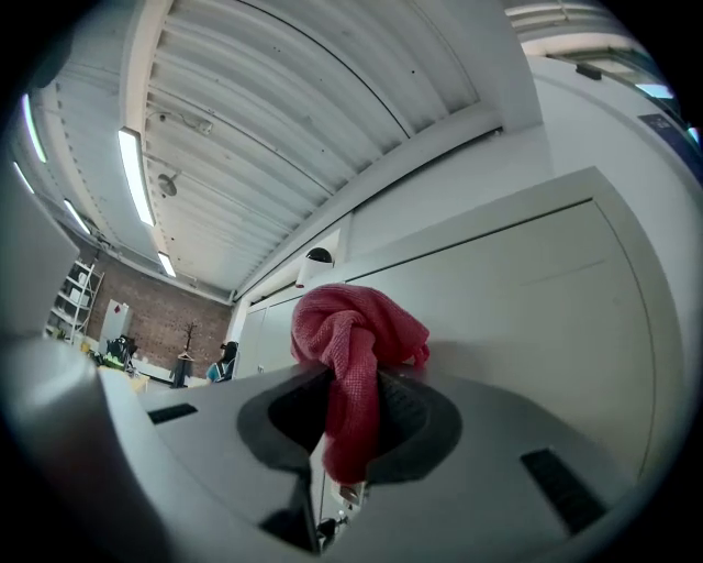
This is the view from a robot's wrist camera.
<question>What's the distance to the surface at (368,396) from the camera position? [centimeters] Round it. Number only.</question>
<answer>8</answer>
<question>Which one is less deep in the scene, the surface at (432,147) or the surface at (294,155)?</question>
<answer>surface at (432,147)</answer>
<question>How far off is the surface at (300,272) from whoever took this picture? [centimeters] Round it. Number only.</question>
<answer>36</answer>
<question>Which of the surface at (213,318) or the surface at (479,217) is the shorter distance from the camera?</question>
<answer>surface at (479,217)</answer>
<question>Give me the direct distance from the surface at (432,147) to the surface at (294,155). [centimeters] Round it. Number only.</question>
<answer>91</answer>
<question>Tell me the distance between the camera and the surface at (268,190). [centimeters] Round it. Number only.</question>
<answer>129</answer>
